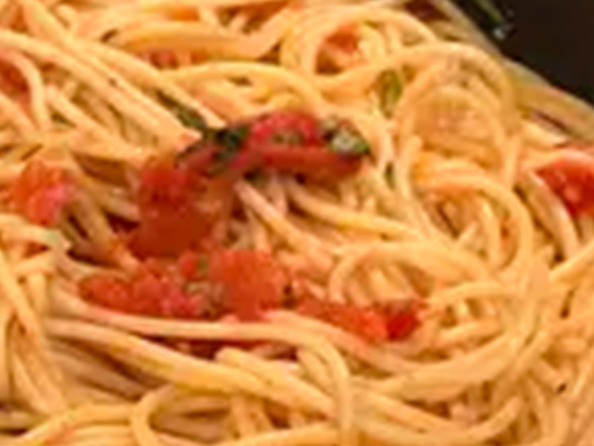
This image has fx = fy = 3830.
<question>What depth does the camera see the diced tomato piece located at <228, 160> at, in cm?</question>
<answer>Roughly 79.1 cm.</answer>
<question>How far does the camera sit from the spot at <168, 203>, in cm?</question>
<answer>Roughly 78.9 cm.</answer>
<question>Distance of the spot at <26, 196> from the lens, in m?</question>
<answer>Roughly 0.788 m.</answer>
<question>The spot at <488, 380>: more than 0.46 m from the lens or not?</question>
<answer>Yes.</answer>
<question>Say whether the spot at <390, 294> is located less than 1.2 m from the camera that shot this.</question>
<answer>Yes.</answer>
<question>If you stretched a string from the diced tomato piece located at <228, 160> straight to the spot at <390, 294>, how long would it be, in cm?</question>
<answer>Roughly 4.4 cm.</answer>
